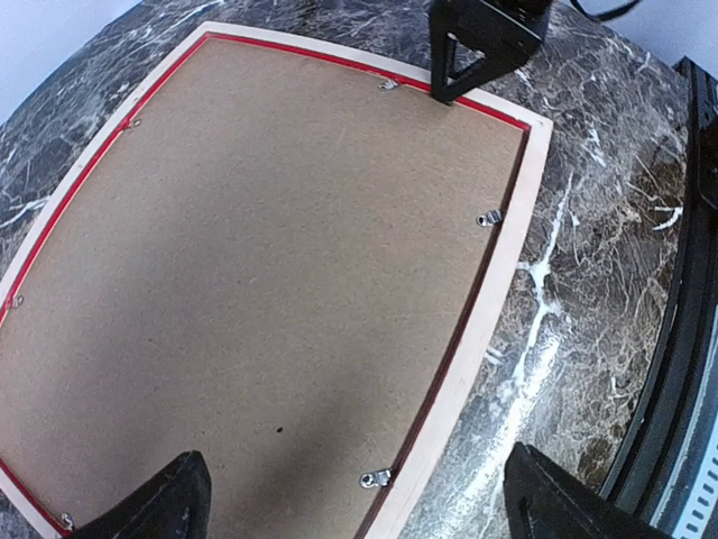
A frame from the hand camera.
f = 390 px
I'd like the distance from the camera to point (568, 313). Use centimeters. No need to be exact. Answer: 23
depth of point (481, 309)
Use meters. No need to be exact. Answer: 0.22
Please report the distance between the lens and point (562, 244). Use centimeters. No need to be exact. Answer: 25
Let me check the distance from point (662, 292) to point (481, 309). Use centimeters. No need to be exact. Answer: 16
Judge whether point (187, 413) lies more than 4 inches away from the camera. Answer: Yes.
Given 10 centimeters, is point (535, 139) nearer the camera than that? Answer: No.
